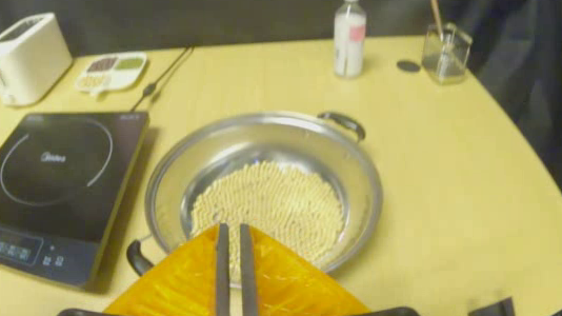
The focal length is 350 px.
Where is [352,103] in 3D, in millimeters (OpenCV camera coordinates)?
(133, -109, 610)

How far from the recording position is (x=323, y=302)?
10.4 cm

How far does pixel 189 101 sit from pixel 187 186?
24.2 cm

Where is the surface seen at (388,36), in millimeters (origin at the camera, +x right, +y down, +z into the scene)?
(280, -329, 768)

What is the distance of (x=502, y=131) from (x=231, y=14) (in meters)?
0.646

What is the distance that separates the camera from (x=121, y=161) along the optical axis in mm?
444

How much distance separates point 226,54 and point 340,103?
1.061 feet

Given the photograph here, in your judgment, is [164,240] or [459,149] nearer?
[164,240]

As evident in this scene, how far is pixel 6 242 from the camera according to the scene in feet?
1.075

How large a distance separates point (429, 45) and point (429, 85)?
0.104 metres

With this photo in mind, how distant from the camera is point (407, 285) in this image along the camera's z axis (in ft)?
1.180

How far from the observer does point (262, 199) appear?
0.461 metres

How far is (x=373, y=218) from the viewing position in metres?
0.362

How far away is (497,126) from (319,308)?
23.43 inches

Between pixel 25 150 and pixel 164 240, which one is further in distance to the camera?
pixel 25 150

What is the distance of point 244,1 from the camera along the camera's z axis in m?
0.674

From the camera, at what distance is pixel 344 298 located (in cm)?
10.5

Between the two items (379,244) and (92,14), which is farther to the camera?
(92,14)

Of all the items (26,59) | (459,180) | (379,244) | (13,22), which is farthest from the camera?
(13,22)

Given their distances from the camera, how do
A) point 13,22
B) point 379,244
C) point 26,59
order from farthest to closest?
point 13,22 → point 26,59 → point 379,244

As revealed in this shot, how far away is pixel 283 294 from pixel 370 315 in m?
0.034

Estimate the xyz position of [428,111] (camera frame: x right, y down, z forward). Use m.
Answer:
(0.277, -0.085, 0.584)

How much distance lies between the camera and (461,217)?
0.419 metres
